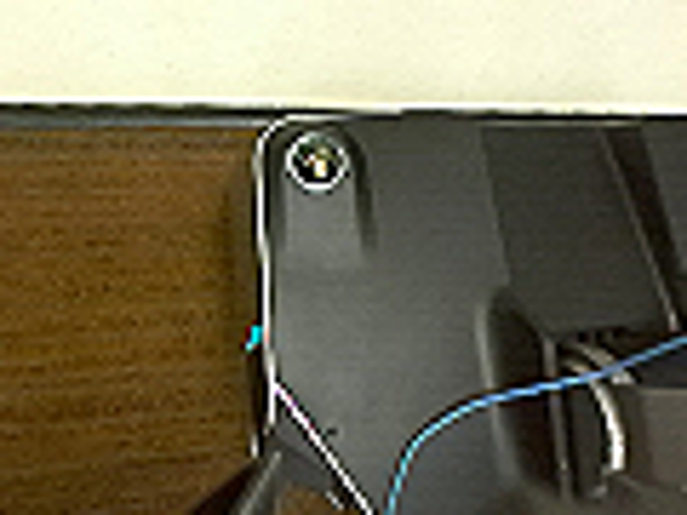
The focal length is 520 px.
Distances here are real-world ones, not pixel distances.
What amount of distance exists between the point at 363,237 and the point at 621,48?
0.760 metres

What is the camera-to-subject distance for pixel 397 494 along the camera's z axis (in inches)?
16.25

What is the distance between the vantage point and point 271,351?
1.418 ft

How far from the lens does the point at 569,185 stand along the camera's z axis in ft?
1.864

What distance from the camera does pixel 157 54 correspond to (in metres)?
0.760

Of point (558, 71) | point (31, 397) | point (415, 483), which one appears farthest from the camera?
point (558, 71)

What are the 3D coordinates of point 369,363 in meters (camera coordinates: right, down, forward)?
(0.022, 0.090, 0.440)

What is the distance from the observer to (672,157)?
55.8 centimetres

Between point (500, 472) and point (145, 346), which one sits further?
point (145, 346)

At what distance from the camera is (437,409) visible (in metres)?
0.434

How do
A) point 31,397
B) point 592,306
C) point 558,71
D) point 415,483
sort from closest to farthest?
point 415,483
point 592,306
point 31,397
point 558,71

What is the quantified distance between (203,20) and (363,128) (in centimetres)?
43.3

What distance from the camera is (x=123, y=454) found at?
66.0 cm

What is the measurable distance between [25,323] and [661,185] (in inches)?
30.24

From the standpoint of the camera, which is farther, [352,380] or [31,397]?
[31,397]

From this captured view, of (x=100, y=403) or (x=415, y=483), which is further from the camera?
(x=100, y=403)

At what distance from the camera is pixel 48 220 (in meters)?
0.693

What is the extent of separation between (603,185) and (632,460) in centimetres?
31.9

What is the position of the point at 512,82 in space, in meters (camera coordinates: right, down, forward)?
(0.283, -0.293, 0.866)

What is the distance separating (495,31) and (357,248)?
614mm

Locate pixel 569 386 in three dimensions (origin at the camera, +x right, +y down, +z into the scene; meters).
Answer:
(0.178, 0.102, 0.407)

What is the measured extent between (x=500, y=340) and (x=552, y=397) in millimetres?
62

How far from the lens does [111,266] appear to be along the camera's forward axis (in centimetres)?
69.5
